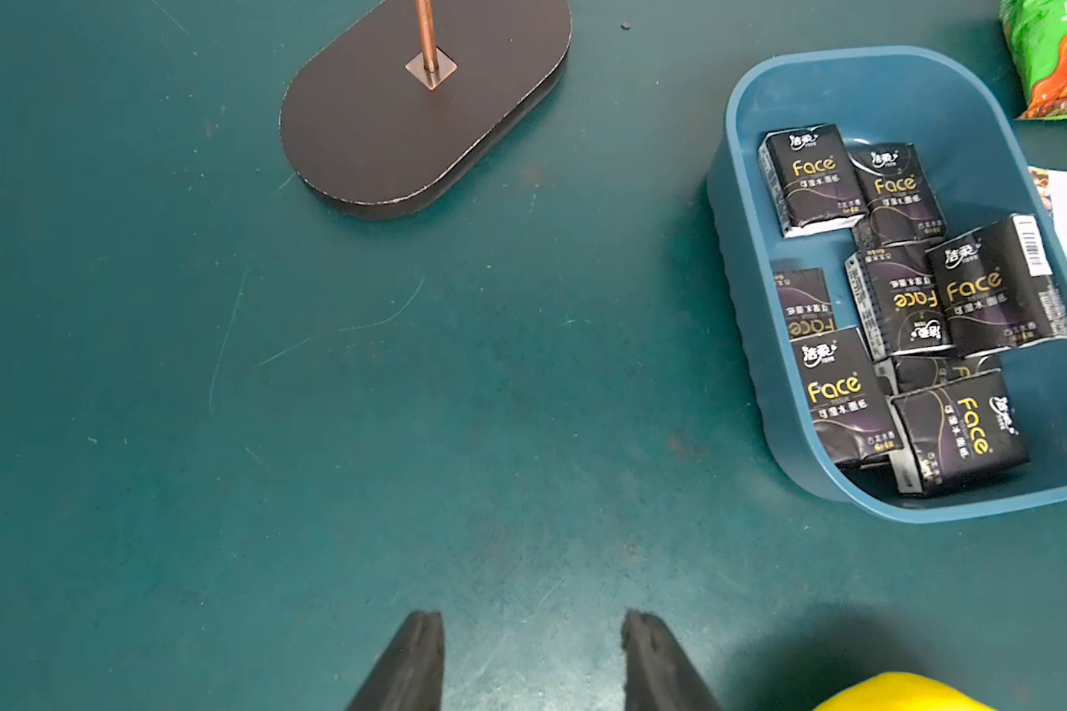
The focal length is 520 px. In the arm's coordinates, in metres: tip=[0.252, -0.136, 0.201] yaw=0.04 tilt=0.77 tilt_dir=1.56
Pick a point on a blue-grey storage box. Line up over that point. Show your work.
Blue-grey storage box: at (898, 91)
Spot straight below the gripper: (518, 567)
Offset right in the image ≈ 0.219 m
Offset up in the image ≈ 0.243 m
Image right, in the arm's axes = (cos(yaw), sin(yaw)) = (cos(0.04), sin(0.04)) = (0.999, 0.040)
Image up, in the arm's axes = (-sin(yaw), cos(yaw)) = (-0.040, 0.999)
Move = offset right × image right + offset up × image up = 0.219 × (0.999, 0.040) + 0.243 × (-0.040, 0.999) = (0.209, 0.252) m
Target = tip + move = (0.252, -0.136) + (0.209, 0.252) = (0.461, 0.116) m
Length of the move = √(0.209² + 0.252²) = 0.327 m
Lined up before the move (within 0.02 m)? 0.327 ≥ 0.02, so no
